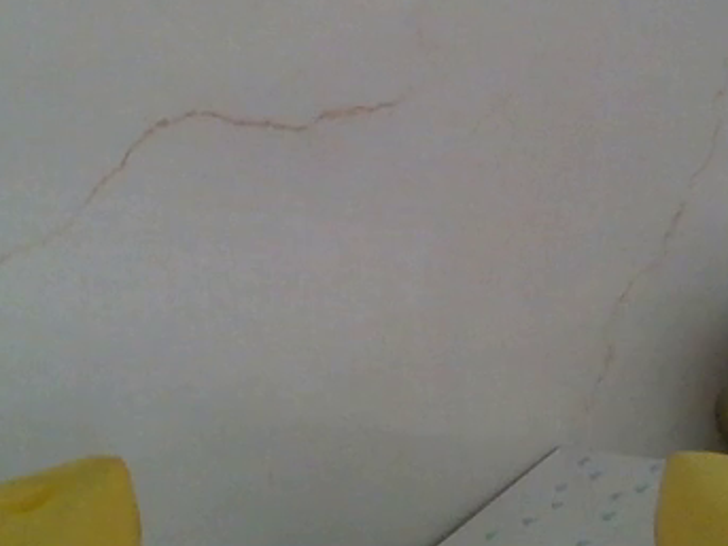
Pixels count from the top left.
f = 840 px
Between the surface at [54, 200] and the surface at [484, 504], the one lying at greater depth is the surface at [484, 504].
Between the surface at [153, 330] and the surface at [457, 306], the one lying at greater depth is the surface at [457, 306].
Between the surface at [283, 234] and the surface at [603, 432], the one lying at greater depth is the surface at [603, 432].
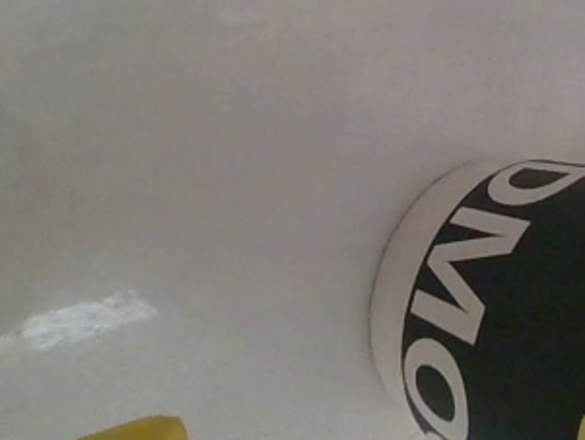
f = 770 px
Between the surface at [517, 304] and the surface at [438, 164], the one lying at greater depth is the surface at [438, 164].
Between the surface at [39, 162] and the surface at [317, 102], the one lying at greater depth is the surface at [317, 102].
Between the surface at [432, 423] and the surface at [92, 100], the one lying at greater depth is the surface at [432, 423].
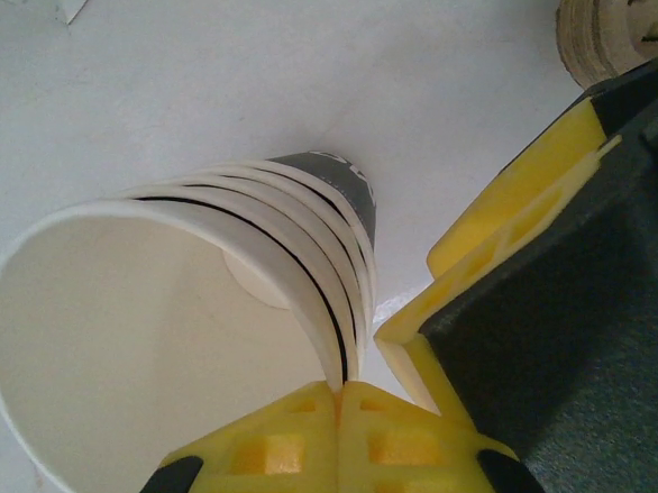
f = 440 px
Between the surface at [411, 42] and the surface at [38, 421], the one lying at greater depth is the surface at [411, 42].
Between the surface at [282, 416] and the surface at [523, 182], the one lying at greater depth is the surface at [523, 182].
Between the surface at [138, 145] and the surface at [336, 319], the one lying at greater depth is the surface at [138, 145].
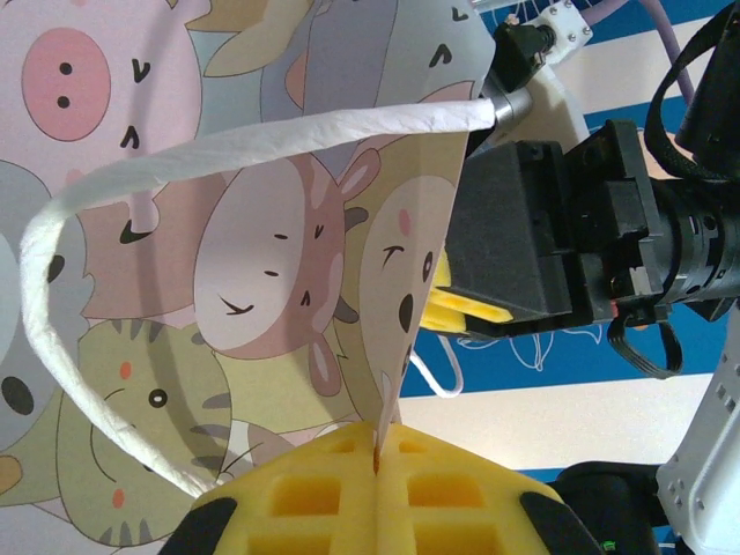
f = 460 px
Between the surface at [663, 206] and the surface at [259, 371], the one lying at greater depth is the surface at [663, 206].
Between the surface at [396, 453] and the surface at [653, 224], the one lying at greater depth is the surface at [653, 224].
